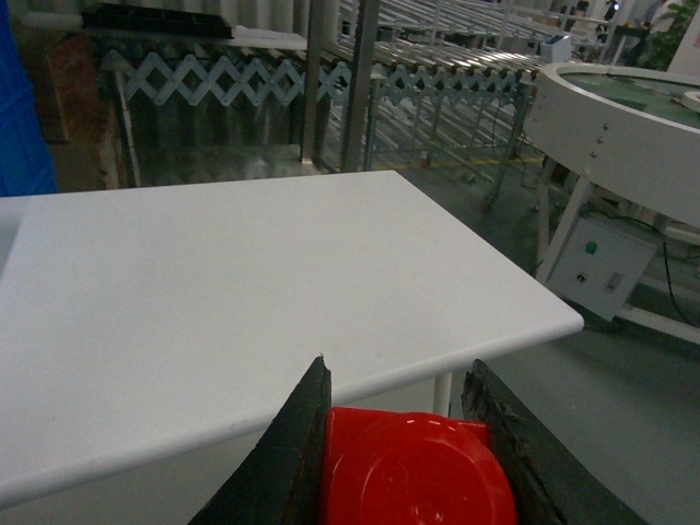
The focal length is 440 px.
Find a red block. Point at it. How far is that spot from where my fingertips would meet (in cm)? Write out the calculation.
Where the fingertips would meet: pixel (395, 371), depth ≈ 10.1 cm
Red block: pixel (421, 471), depth ≈ 6.5 cm
Ahead = object depth - fingertip depth = 6.5 - 10.1 = -3.6 cm
Right of the fingertips ≈ 0.1 cm
Down from the fingertips ≈ 0.7 cm
Straight-line distance = √(ahead² + right² + down²) = √((-3.6)² + 0.1² + 0.7²) = 3.7 cm
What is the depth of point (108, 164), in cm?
110.2
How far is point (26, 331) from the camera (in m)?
0.427
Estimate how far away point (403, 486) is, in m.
0.064
